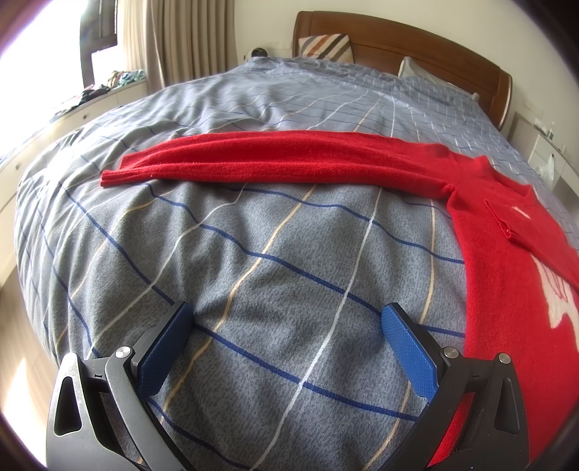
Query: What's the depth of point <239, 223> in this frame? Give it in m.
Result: 0.135 m
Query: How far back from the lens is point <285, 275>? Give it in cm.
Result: 10.7 cm
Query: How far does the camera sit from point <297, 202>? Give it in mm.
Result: 146 mm
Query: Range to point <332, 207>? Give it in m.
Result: 0.140 m
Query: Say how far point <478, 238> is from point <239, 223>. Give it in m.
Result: 0.176 m
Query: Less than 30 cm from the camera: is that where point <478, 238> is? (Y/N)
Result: Y
